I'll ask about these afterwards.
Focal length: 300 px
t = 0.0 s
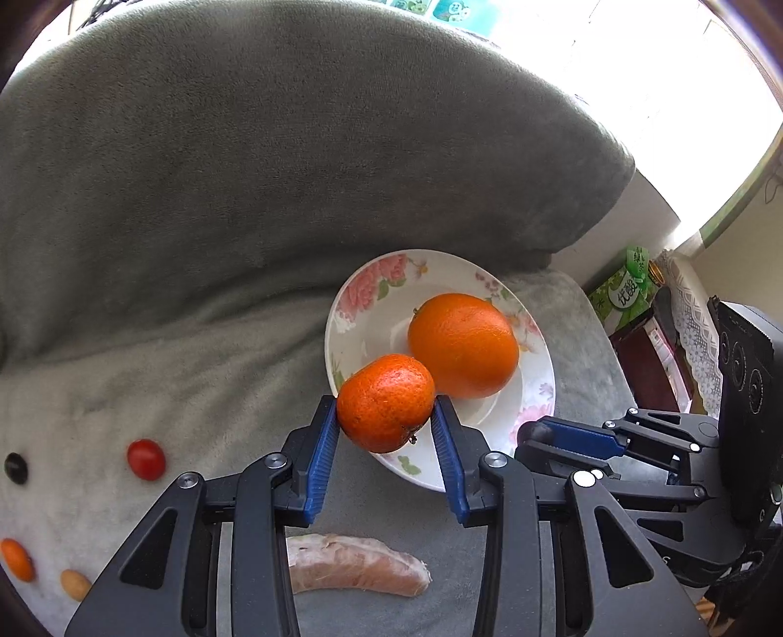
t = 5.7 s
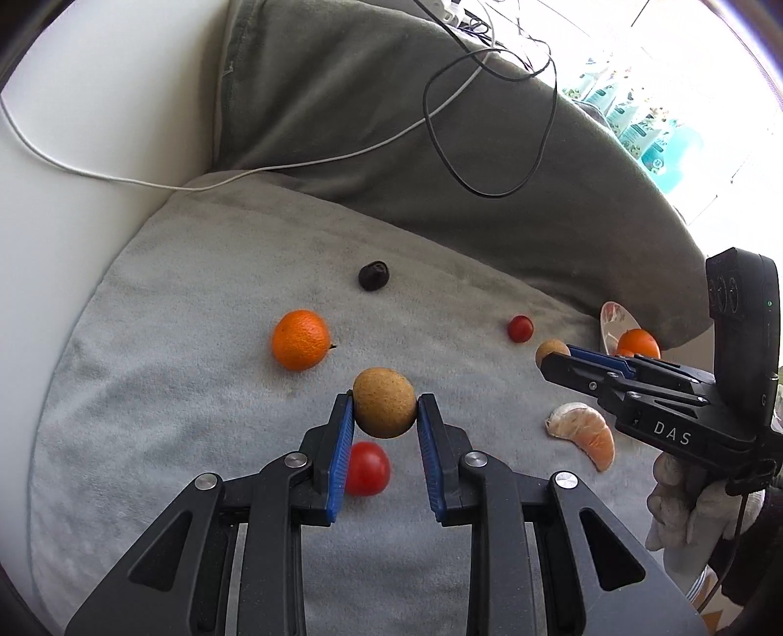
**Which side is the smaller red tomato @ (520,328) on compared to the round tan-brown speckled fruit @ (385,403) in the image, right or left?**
right

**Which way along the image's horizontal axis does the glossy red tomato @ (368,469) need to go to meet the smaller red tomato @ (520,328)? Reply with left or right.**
right

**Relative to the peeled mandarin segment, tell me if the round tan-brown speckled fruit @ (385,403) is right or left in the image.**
left

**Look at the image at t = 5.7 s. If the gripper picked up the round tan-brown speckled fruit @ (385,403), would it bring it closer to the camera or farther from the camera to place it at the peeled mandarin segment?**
farther

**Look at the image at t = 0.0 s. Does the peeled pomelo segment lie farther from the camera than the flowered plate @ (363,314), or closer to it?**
closer

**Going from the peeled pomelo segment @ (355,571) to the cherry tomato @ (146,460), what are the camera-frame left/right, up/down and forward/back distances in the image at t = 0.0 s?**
left by 11.5 centimetres, up by 5.8 centimetres, back by 0.7 centimetres

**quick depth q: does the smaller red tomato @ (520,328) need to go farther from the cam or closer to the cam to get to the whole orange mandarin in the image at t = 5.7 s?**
closer

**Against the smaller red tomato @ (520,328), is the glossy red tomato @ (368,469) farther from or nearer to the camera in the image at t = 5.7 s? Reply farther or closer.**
closer

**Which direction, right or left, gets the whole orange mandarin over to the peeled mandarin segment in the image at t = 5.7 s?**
right

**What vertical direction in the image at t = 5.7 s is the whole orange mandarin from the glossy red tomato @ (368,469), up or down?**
up

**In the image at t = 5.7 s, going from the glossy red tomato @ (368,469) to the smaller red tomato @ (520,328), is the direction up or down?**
up

